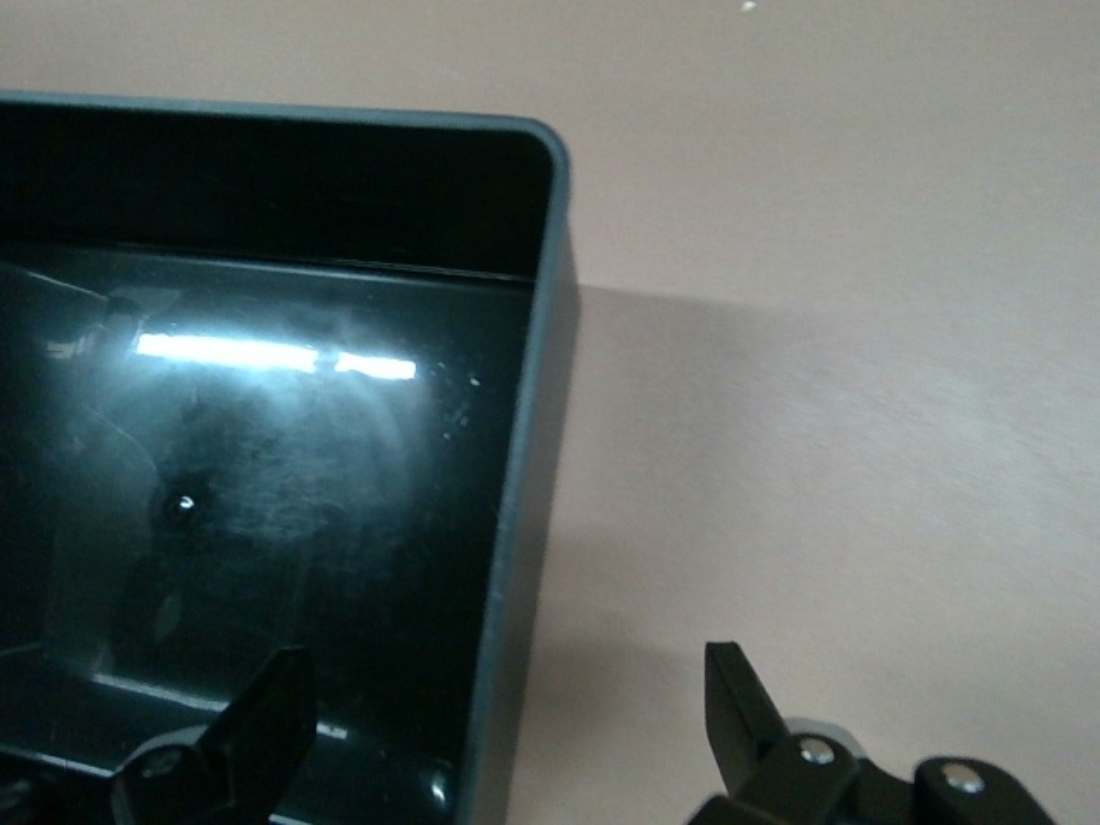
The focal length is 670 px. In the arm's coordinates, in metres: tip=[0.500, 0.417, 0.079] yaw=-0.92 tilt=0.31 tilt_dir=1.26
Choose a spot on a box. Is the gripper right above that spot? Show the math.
Box: at (287, 322)
Going straight down, the gripper lands at: (510, 657)
Offset right in the image ≈ -0.107 m
Offset up in the image ≈ 0.112 m
Image right, in the arm's axes = (cos(yaw), sin(yaw)) = (cos(-0.92), sin(-0.92)) = (0.606, -0.796)
Image up, in the arm's axes = (-sin(yaw), cos(yaw)) = (0.796, 0.606)
Move = offset right × image right + offset up × image up = -0.107 × (0.606, -0.796) + 0.112 × (0.796, 0.606) = (0.024, 0.153) m
Goal = tip + move = (0.500, 0.417) + (0.024, 0.153) = (0.524, 0.570) m
Distance to move = √(0.024² + 0.153²) = 0.155 m
Lined up (within 0.02 m)? 0.155 ≥ 0.02, so no
